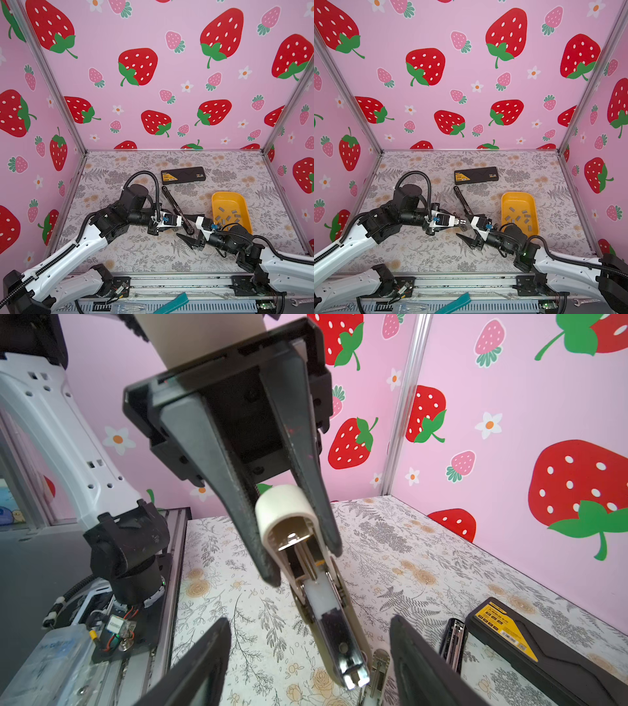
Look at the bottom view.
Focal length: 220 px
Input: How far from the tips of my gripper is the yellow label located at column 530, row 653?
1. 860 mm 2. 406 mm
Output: 2.
